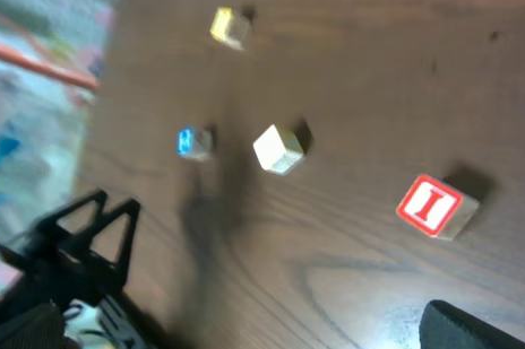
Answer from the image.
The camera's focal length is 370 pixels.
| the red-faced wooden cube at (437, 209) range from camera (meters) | 0.219 |
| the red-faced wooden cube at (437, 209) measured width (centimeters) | 4.1 |
